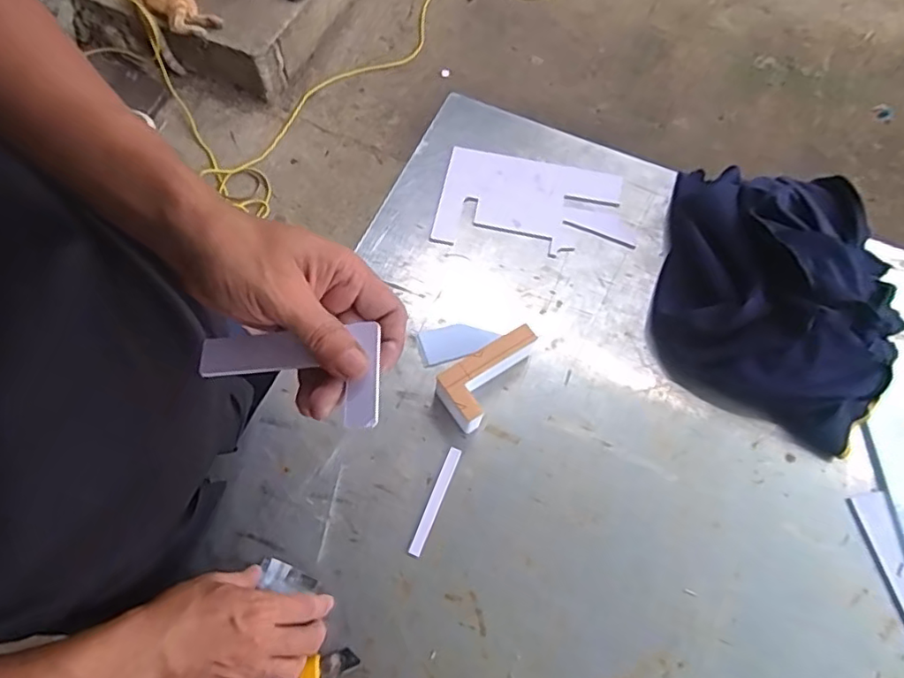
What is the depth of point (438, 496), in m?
0.557
